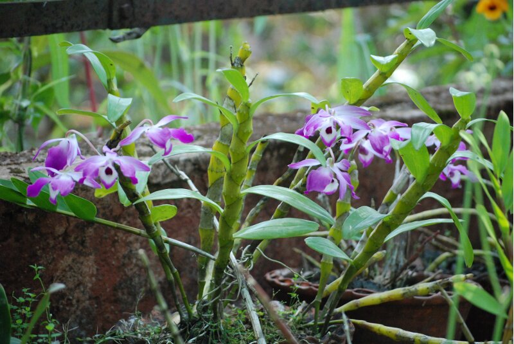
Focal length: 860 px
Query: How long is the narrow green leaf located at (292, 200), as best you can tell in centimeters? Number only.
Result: 8.4
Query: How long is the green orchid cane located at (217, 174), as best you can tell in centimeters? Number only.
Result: 26.8
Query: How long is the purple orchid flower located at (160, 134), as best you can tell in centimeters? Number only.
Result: 6.6
